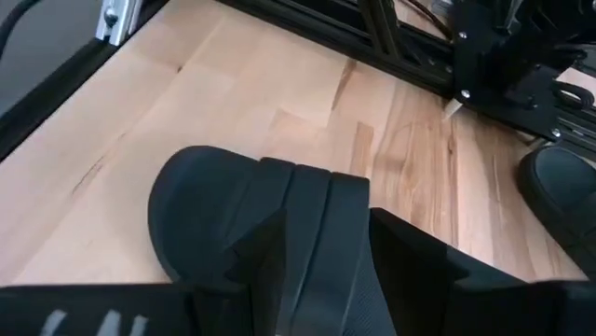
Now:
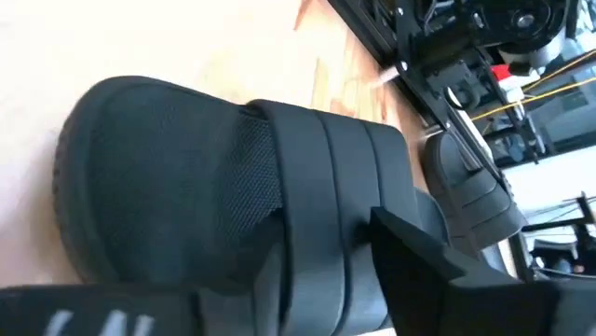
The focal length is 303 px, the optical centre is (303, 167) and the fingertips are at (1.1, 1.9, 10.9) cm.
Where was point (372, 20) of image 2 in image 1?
[416, 65]
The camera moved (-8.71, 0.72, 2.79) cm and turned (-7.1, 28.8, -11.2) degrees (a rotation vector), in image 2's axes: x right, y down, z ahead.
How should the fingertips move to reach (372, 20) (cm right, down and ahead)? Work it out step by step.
Same point in image 1: (416, 65)
Lens distortion: small
Without the rotation = (416, 65) rotated by (7.1, -28.8, 11.2) degrees = (282, 39)
Disparity in x = 282 - 372 = -90 px
Pixels from centre = 282 - 303 = -21 px
Depth = (focal length * move right - pixels from centre * move ahead) / disparity = (303 * (-8.71) - (-21) * 2.79) / (-90) = (-2639.13 - (-58.59)) / (-90) = -2580.54 / (-90) = 28.7 cm
Right of the camera ≈ 6.5 cm
Down from the camera ≈ -14.1 cm
From the fingertips = (right, down, depth) - fingertips = (6.5, -14.1, 28.7) - (1.1, 1.9, 10.9) = (5.4, -16.0, 17.8) cm
Between the fingers? no
